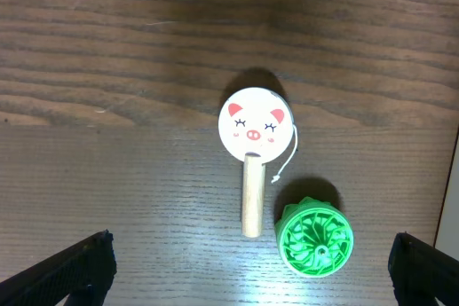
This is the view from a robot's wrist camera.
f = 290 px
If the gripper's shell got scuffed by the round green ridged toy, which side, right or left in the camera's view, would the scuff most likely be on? right
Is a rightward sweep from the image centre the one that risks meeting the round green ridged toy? yes
